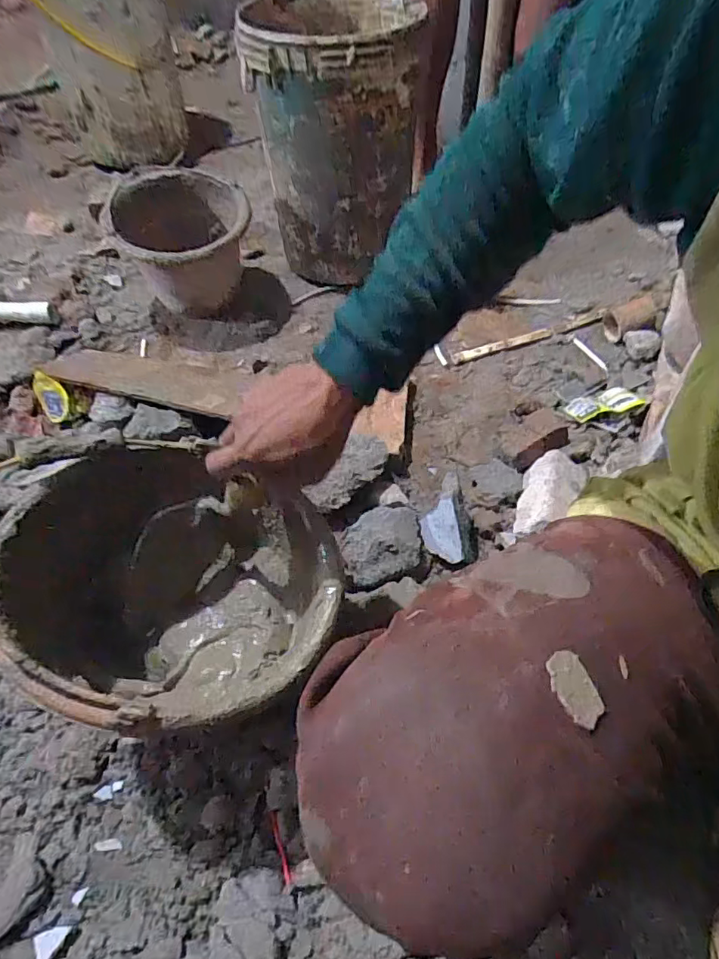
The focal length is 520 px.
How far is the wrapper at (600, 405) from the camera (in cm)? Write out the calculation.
Edge pixels: (563, 413), (643, 397)
True size: about 13.6 cm
Size in the image = sqrt((643 - 563)^2 + (413 - 397)^2) = 82 px
Distance = focal length * true size / size in the image = 520 * 13.6 / 82 = 86.2 cm
